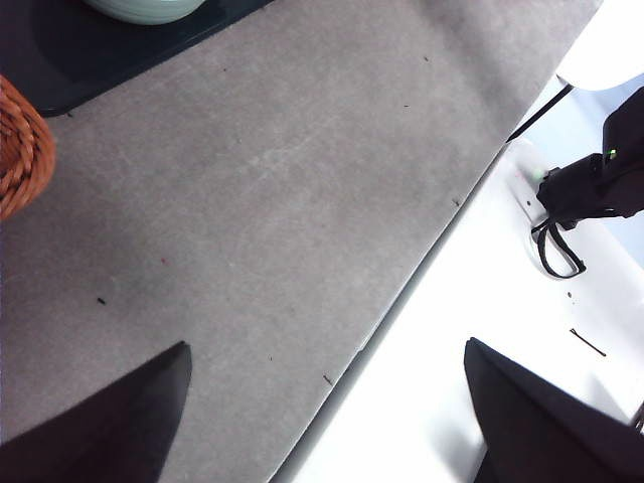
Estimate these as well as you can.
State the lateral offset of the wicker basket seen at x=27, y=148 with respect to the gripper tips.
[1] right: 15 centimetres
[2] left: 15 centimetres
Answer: [2] left: 15 centimetres
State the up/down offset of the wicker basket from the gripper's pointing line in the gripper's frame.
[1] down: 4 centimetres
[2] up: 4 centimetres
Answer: [2] up: 4 centimetres
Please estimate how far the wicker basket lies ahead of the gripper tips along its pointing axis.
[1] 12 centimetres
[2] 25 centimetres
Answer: [1] 12 centimetres
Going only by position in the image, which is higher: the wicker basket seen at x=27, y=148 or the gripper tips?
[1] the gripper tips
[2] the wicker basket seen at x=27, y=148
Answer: [2] the wicker basket seen at x=27, y=148
